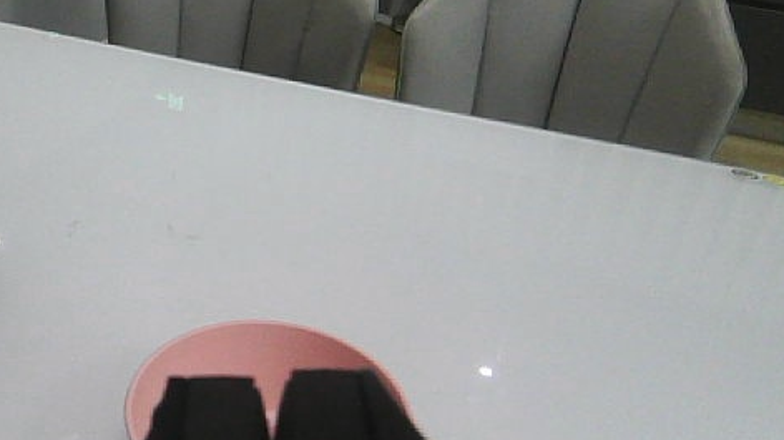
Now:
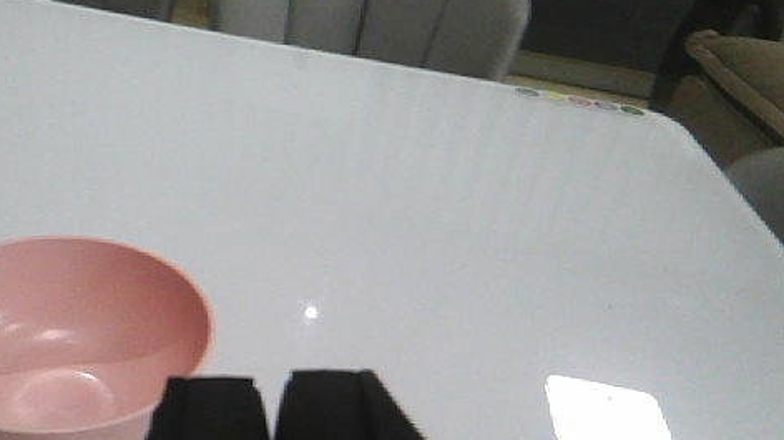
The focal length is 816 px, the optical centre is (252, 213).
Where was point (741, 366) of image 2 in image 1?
out of view
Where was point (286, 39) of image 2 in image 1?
[472, 104]
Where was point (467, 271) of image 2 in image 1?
[674, 374]
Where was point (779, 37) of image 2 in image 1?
out of view
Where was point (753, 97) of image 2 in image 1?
out of view
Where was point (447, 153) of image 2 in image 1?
[651, 240]
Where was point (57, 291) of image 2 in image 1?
[263, 371]
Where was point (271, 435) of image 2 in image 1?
on the gripper
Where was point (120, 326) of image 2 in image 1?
hidden
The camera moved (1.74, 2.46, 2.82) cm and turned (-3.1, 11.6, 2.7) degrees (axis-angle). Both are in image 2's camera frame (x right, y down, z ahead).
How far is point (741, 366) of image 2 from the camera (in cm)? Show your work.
Match in image 1: out of view, so can't triangulate
Estimated depth ≈ 50.6 cm
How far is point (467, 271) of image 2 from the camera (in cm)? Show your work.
Match in image 1: (674, 374)
Lens distortion: small
With the camera's turn undone = (674, 374) rotated by (3.1, -11.6, -2.7) degrees = (485, 303)
Parallax in y = 303 − 271 = 32 px
Pixels from centre = 303 − 213 = 90 px
Depth = (focal length × move down − pixels from centre × move ahead) / parallax = (816 × 2.46 − 90 × 2.82) / 32 = (2007.36 − 253.8) / 32 = 1753.56 / 32 = 54.8 cm
